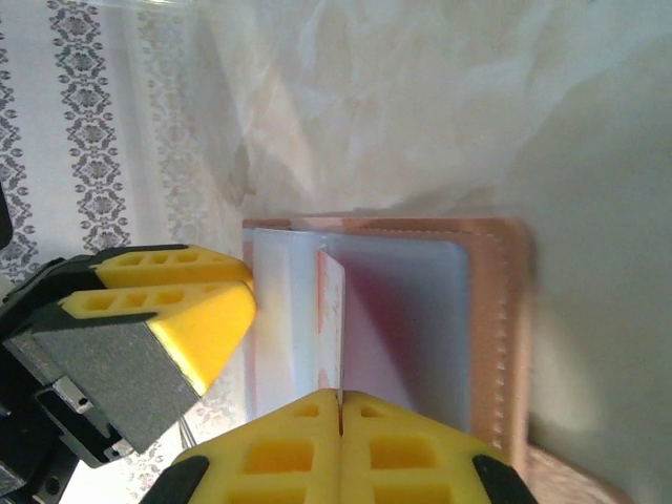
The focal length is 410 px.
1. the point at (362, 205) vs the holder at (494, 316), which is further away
The point at (362, 205).
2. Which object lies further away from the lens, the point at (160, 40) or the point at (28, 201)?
The point at (28, 201).
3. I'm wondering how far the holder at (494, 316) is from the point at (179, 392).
11.2 centimeters.
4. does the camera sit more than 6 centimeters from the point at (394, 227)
Yep.
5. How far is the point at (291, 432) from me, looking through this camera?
7.1 centimeters.
